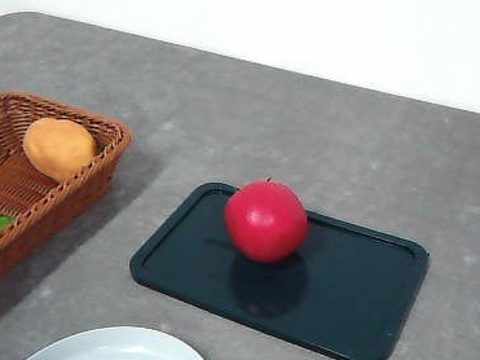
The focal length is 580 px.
Prompt: Quick one: is the tomato at pixel (265, 219) under 5 cm wide?
[a] No [b] Yes
Response: [a]

Prompt: How wide does the orange-yellow round fruit at pixel (58, 145) measure?
[a] 11.5 cm [b] 7.1 cm
Response: [b]

Prompt: From where this photo was taken, how far away is the tray at pixel (338, 299)?
[a] 106.0 cm [b] 54.4 cm [c] 28.0 cm [d] 14.4 cm
Response: [b]

Prompt: How far is the orange-yellow round fruit at pixel (58, 145) located from the tomato at pixel (265, 219)?
[a] 47.0 cm [b] 24.3 cm [c] 12.6 cm [d] 90.8 cm
Response: [b]

